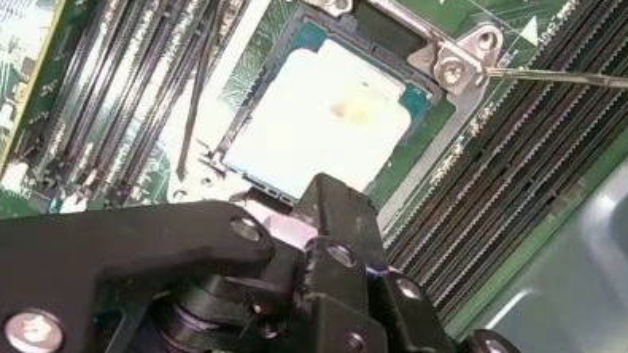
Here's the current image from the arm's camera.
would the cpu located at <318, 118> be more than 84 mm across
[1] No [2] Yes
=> [1]
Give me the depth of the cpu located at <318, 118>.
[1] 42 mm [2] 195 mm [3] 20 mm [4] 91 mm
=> [2]
